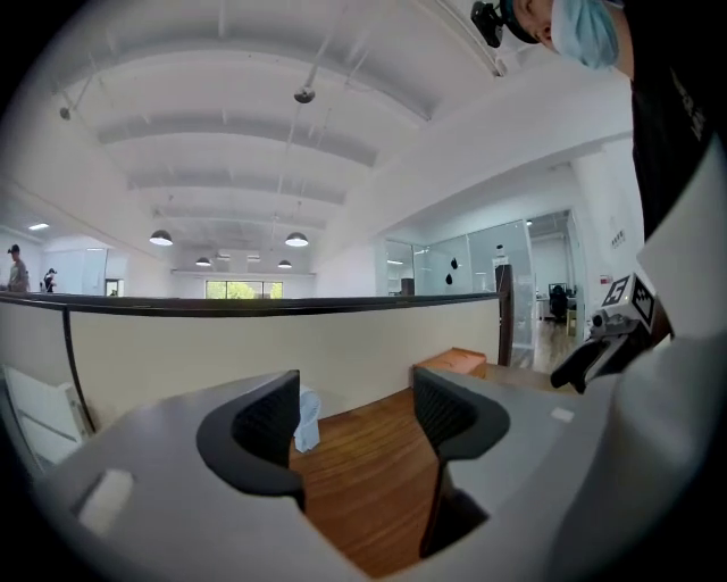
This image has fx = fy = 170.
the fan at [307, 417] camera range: 0.25 meters
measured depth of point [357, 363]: 0.40 meters
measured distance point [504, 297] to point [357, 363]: 1.64 meters
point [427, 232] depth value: 4.25 meters
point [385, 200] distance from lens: 2.87 meters
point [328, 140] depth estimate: 2.37 meters
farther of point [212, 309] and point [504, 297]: point [504, 297]
